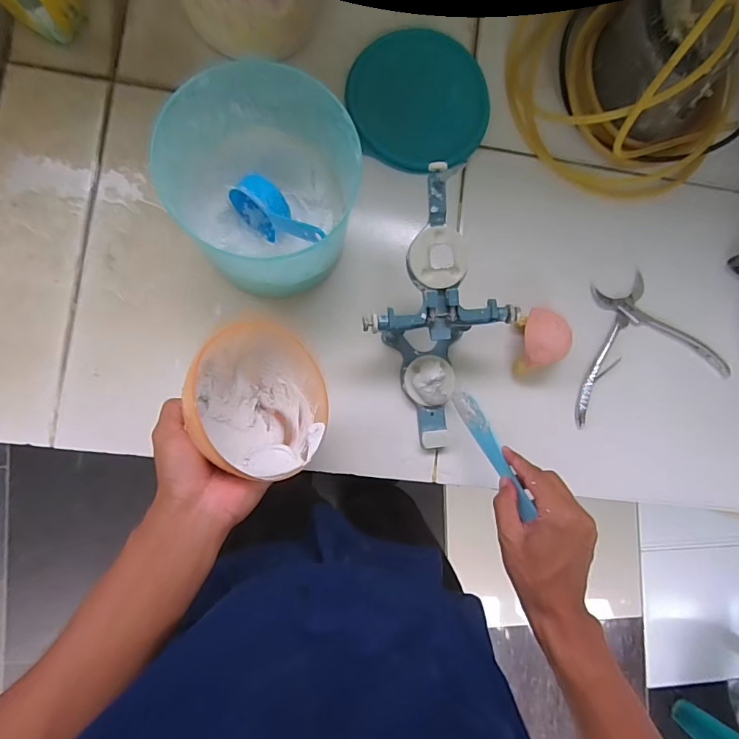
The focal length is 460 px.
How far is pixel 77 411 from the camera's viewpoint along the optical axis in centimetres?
47.4

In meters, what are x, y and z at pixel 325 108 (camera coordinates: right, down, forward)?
(-0.036, -0.219, 0.386)

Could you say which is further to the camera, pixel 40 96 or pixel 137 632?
pixel 40 96

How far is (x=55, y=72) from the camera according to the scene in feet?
1.622

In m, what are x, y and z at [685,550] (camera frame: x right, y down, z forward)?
(1.055, 0.604, 1.534)

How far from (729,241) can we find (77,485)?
57.99 inches

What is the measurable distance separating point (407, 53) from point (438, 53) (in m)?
0.035

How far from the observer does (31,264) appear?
1.546 feet

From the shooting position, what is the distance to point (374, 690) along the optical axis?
0.952ft

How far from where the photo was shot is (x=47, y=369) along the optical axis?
469 millimetres

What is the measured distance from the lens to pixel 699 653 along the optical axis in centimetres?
149.5

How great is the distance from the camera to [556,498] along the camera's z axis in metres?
0.388

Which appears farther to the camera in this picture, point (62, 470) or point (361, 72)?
point (62, 470)

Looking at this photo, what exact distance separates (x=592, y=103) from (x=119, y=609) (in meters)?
0.657

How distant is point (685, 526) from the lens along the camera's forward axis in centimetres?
153.1

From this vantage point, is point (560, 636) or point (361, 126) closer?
point (560, 636)

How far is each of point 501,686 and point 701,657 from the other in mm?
1643

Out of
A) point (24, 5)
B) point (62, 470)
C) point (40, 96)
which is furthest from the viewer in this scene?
point (62, 470)

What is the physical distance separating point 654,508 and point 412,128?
158.5 cm

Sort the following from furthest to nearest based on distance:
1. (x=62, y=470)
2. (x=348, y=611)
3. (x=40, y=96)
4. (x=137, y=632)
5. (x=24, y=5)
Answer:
(x=62, y=470) → (x=40, y=96) → (x=24, y=5) → (x=348, y=611) → (x=137, y=632)

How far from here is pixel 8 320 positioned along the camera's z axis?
46.7 centimetres

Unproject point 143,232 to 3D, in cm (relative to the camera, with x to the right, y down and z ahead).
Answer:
(-24.1, -14.6, 48.9)

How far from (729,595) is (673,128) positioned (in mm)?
1564
